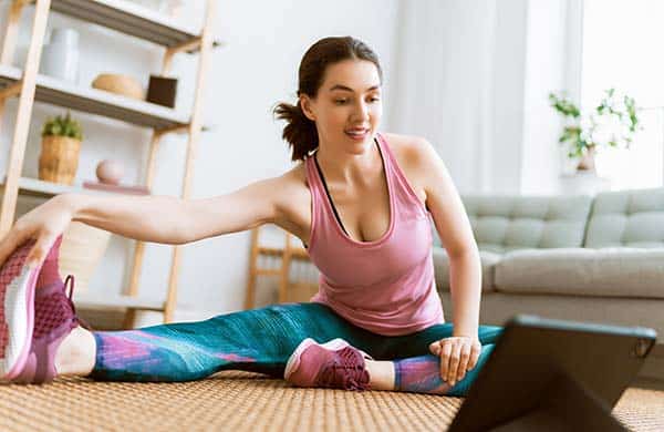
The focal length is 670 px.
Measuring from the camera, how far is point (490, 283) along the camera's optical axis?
2.55 m

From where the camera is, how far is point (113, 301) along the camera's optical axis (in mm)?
2445

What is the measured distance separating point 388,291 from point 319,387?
0.80 ft

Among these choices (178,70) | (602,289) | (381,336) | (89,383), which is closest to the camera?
(89,383)

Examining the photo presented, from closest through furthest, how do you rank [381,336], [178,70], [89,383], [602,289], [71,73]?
[89,383], [381,336], [602,289], [71,73], [178,70]

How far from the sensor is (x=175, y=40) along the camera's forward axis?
9.53ft

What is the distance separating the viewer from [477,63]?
3.89m

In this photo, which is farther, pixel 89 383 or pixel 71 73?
pixel 71 73

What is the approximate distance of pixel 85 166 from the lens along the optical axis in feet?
9.14

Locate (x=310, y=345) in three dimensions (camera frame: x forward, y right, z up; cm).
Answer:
(119, -4, -23)

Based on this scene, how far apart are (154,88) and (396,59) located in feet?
6.38

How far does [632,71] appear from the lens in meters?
3.55

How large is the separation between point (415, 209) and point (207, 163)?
6.81ft

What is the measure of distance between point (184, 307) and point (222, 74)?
1.15 meters

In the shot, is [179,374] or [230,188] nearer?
[179,374]

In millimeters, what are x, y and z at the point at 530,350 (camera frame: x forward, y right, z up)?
(616, 182, -123)

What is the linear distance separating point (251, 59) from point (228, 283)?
115 cm

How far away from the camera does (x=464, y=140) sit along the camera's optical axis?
3.85 meters

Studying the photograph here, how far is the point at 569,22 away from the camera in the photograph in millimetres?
3768

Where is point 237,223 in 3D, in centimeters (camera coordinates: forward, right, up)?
(123, -17, -1)

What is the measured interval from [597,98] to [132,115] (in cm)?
243

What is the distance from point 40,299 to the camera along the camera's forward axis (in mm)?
956

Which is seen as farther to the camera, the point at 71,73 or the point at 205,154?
the point at 205,154
